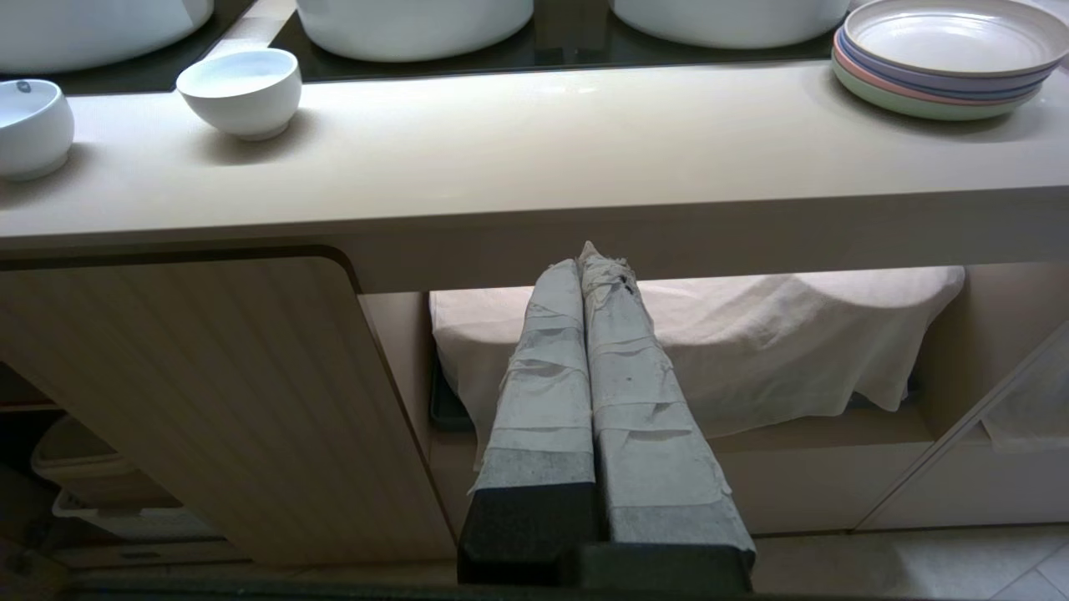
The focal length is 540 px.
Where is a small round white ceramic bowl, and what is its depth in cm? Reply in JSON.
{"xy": [239, 78], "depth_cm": 54.7}
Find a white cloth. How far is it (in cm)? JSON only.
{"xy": [777, 340], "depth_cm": 74.5}
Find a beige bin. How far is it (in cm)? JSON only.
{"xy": [76, 460], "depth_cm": 87.3}
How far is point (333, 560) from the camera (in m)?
1.046
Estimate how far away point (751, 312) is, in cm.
74.6
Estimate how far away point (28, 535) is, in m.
0.993
